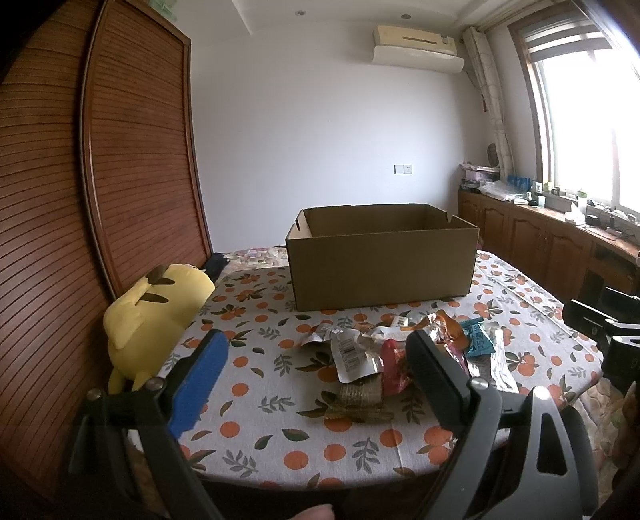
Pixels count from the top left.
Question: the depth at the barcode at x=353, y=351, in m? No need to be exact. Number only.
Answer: 0.25

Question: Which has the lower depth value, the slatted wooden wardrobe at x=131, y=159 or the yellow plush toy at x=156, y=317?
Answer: yellow plush toy

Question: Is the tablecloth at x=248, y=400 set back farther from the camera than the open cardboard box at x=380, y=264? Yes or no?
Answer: No.

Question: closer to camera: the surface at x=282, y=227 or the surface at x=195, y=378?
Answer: surface at x=195, y=378

